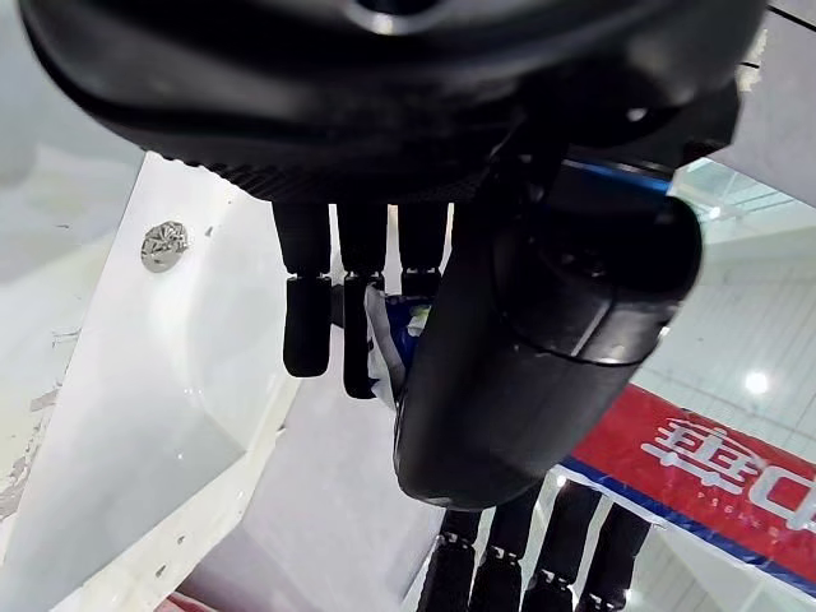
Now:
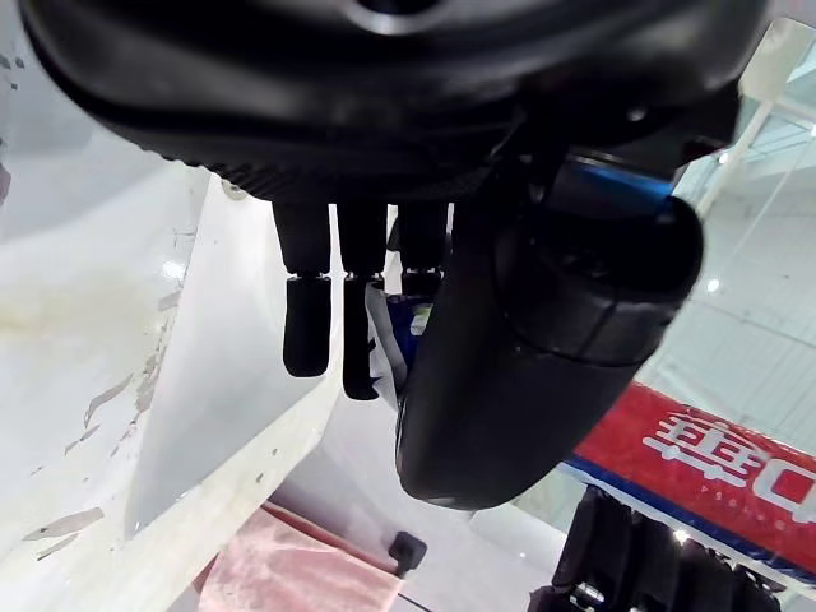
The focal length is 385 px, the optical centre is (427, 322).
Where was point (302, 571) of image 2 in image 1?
out of view
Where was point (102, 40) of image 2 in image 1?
on the gripper
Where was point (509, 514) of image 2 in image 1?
hidden
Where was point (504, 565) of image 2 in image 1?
out of view
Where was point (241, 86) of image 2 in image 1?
on the gripper
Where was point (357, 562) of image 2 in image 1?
out of view
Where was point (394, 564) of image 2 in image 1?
out of view
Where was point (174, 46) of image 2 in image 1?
on the gripper
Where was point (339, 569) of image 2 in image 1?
out of view
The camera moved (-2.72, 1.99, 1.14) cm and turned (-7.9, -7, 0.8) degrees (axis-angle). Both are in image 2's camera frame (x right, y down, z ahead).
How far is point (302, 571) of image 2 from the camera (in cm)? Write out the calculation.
Same point in image 1: out of view, so can't triangulate
Estimated depth ≈ 68.7 cm
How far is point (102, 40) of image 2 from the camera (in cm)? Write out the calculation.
Same point in image 1: it moves with the camera, so can't triangulate
Estimated depth ≈ 3.8 cm
